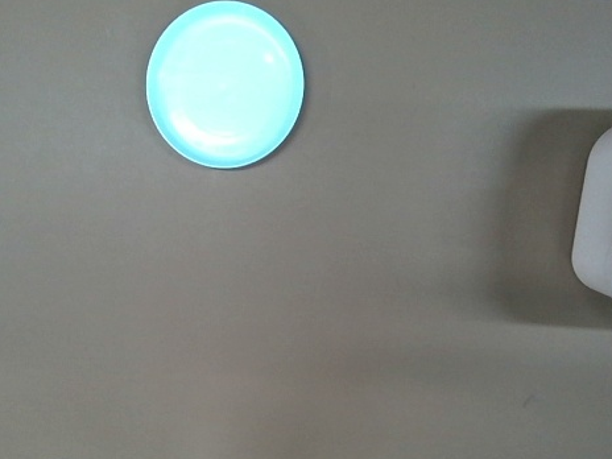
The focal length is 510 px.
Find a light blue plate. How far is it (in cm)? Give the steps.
Position in the image: (223, 73)
Edge pixels: (147, 85), (304, 85)
Apparent size = 304 - 147 = 157 px
Physical size: about 18.5 cm
Distance from the camera = focal length * physical size / apparent size = 510 * 18.5 / 157 = 60.1 cm
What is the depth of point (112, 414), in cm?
70.7
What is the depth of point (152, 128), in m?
0.63
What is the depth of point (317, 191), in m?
0.63
